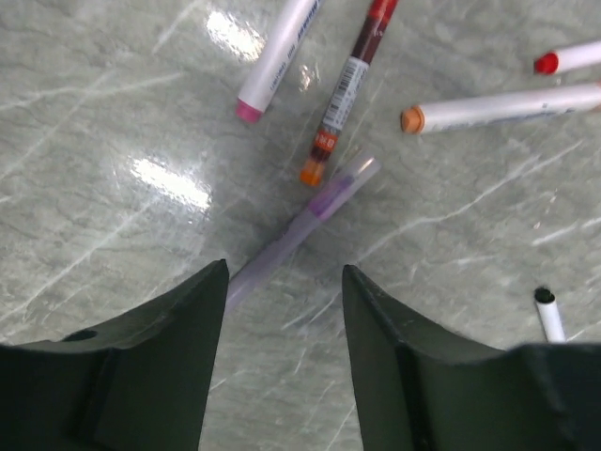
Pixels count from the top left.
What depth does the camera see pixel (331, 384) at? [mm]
Around 229 millimetres
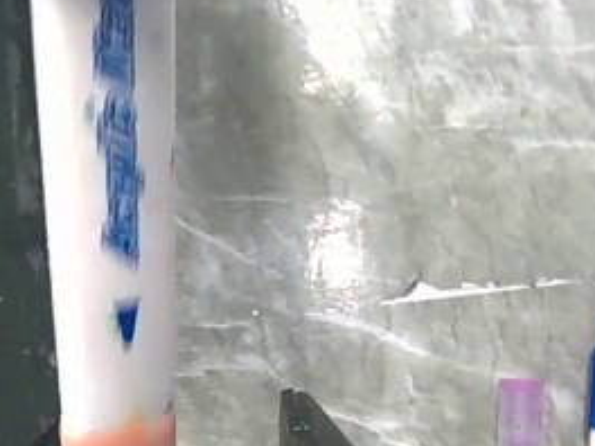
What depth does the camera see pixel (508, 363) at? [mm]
Around 264 millimetres
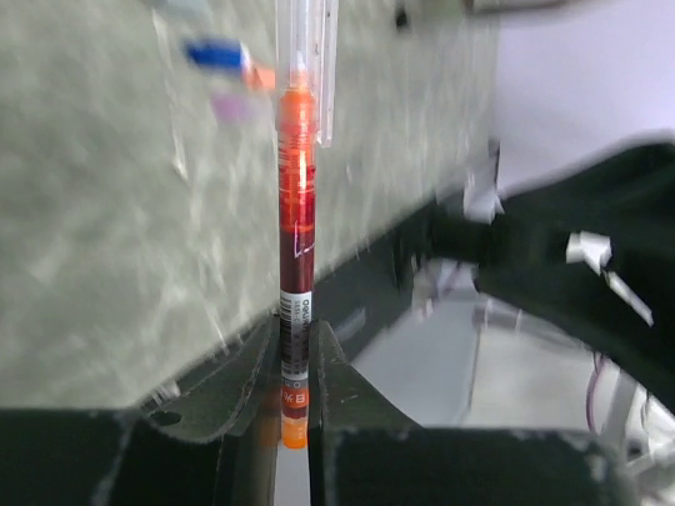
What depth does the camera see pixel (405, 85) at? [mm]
Around 472 millimetres
